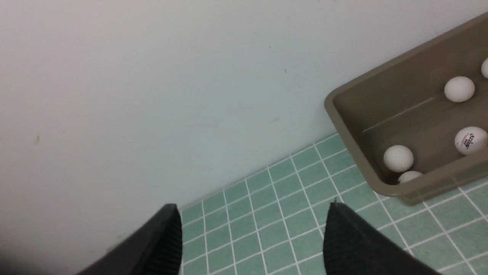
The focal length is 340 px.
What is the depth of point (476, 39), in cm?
50.9
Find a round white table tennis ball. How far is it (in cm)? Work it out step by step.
Location: (398, 156)
Endpoints: (398, 145), (398, 172)
Apparent span = 172 − 145 = 27 px
True span ≈ 3.9 cm
Depth = focal length × true span ÷ apparent span = 340 × 3.9 ÷ 27 = 49.1 cm
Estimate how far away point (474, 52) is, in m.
0.521
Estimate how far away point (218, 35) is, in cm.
46.1
